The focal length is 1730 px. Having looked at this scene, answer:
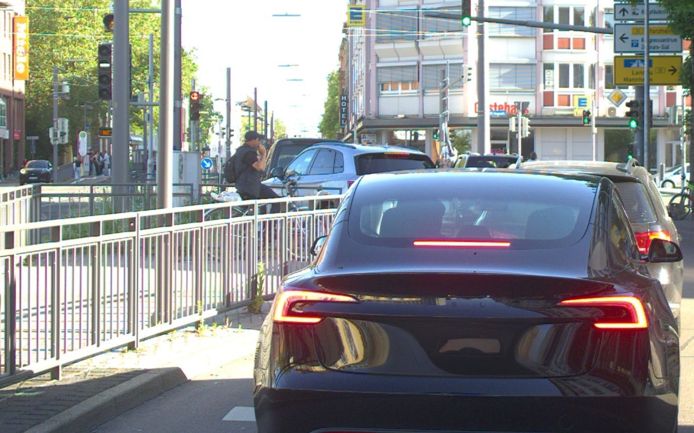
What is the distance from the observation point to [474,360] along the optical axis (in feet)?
22.5

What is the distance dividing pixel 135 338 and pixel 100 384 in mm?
1160

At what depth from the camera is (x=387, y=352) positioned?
6894mm

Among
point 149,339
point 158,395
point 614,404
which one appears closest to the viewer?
point 614,404

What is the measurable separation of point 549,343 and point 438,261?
55 centimetres

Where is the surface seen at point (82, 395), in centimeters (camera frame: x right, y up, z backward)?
(-153, -103, -1008)

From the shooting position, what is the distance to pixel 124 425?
954 centimetres

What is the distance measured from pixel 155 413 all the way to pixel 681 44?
40343mm

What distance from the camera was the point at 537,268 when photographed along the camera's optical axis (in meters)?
6.83

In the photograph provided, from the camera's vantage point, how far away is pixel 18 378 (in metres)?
9.70

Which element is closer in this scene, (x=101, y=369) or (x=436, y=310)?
(x=436, y=310)

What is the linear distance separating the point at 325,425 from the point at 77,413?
287 cm

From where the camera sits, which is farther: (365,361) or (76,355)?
(76,355)

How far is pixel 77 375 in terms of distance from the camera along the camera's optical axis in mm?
10774

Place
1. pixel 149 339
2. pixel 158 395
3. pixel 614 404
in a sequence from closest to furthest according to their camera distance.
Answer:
pixel 614 404 → pixel 158 395 → pixel 149 339

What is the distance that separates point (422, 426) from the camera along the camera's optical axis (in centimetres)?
684

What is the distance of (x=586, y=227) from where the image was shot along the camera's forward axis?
6.92 meters

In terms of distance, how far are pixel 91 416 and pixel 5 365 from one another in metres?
2.10

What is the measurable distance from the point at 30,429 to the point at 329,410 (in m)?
2.33

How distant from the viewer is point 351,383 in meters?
6.93

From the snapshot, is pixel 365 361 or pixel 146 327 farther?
pixel 146 327

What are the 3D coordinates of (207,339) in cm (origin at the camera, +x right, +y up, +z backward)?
(-103, -90, -1282)

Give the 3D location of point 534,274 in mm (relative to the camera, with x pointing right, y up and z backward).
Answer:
(741, -230, -6822)
